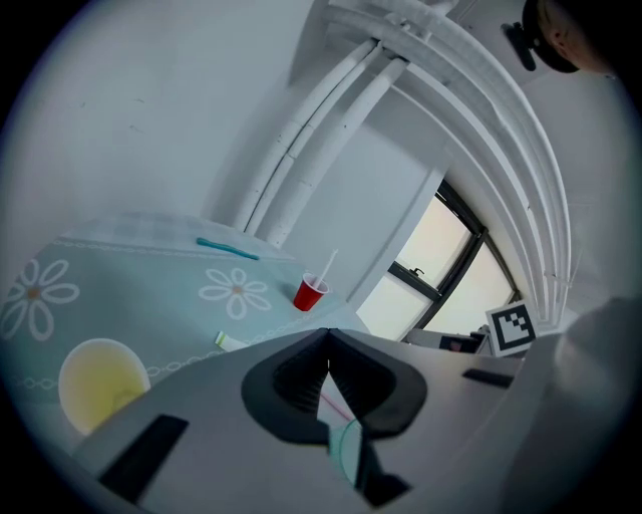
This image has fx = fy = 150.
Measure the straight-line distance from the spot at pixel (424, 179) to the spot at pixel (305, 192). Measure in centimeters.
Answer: Estimated: 76.1 centimeters.
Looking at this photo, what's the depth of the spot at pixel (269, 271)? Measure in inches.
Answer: 17.5 inches or so.
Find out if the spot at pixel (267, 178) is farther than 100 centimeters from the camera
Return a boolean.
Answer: false
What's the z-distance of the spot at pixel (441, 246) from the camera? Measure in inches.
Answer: Somewhere near 49.0 inches.
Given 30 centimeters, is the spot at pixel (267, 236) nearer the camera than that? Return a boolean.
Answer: false
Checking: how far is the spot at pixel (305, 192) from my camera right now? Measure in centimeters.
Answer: I'd say 60.2 centimeters.
